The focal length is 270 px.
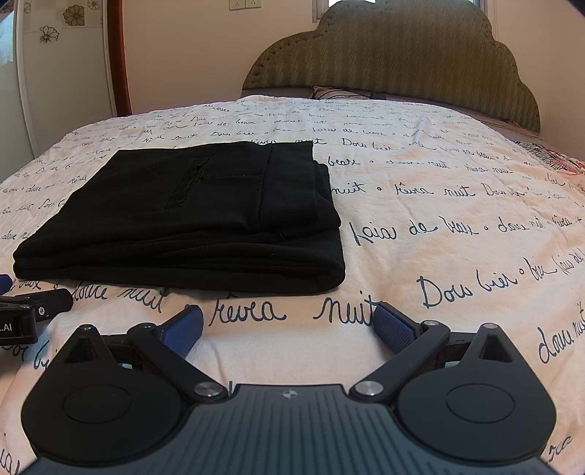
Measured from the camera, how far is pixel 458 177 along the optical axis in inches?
11.21

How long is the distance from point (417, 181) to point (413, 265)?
14.1cm

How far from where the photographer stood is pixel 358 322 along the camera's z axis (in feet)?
0.45

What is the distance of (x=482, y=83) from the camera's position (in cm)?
119.3

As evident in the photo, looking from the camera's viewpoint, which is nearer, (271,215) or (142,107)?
(271,215)

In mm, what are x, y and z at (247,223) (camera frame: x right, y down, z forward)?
(-29, -16, 178)

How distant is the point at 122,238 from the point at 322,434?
0.17m

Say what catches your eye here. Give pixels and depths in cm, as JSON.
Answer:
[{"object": "folded pants", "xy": [189, 219], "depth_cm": 17.5}]

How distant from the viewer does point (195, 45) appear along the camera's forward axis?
1136 millimetres

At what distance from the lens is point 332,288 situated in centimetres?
15.3

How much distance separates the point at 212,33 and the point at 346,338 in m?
1.62

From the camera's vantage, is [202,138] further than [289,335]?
Yes

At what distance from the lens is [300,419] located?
49 millimetres

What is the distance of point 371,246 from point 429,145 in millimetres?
290

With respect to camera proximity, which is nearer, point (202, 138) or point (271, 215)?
point (271, 215)

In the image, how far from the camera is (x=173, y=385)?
0.06 m

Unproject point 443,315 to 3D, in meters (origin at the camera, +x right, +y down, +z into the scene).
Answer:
(0.086, 0.039, 0.135)

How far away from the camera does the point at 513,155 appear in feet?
1.24
